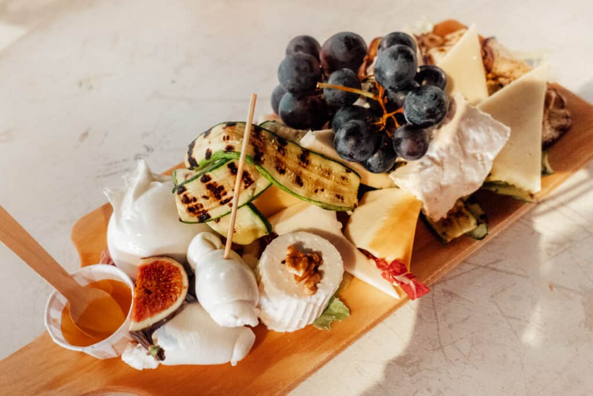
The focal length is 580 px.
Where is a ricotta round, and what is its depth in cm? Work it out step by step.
Position in the image: (291, 293)
Opposite edges: (273, 329), (317, 236)
Size in pixels = sqrt((317 - 273)^2 + (329 - 236)^2) = 103 px
Real size ≈ 6.2 cm
Distance = focal length * real size / size in pixels = 580 * 6.2 / 103 = 34.9 cm
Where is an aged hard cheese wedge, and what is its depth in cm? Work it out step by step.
Position in the image: (336, 238)
Opposite edges: (287, 208), (398, 296)
Size in pixels = sqrt((398 - 287)^2 + (296 - 208)^2) = 142 px
Real size ≈ 9.1 cm
Distance = focal length * real size / size in pixels = 580 * 9.1 / 142 = 37.2 cm
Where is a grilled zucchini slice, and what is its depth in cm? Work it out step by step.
Position in the image: (280, 164)
Opposite edges: (200, 135), (356, 192)
Size in pixels = sqrt((356 - 200)^2 + (192 - 135)^2) = 166 px
Real size ≈ 10.3 cm
Distance = focal length * real size / size in pixels = 580 * 10.3 / 166 = 36.0 cm
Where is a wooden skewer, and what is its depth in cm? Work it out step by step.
Position in the image: (240, 176)
Opposite edges: (225, 259), (253, 93)
Size in pixels = sqrt((253 - 225)^2 + (259 - 93)^2) = 168 px
Real size ≈ 9.5 cm
Distance = focal length * real size / size in pixels = 580 * 9.5 / 168 = 32.8 cm
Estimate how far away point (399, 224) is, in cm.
36.2
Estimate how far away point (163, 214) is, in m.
0.359
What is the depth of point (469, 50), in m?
0.417
